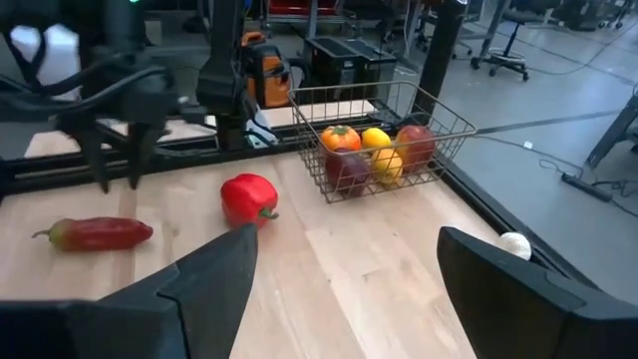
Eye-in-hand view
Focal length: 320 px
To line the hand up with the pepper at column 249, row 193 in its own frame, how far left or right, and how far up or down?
11.1cm left and 12.1cm down.
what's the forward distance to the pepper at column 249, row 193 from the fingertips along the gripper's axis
~32.2cm.
